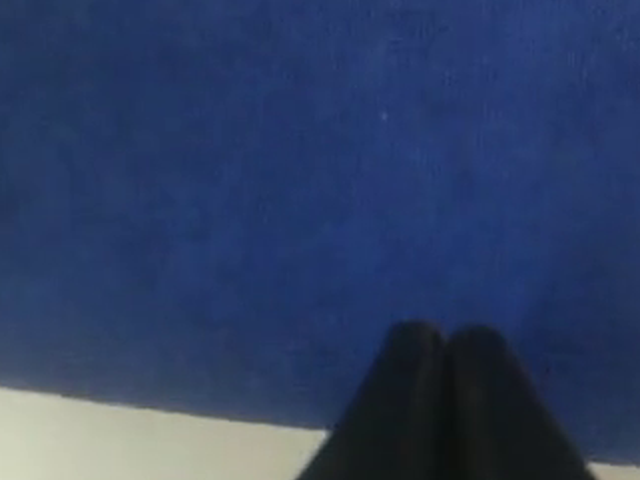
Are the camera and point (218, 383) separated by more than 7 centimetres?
yes

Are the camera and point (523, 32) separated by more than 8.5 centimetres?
yes

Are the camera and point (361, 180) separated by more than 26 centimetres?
no

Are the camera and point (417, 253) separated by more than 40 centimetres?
no

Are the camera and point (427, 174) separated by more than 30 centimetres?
no

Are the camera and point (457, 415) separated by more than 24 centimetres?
no

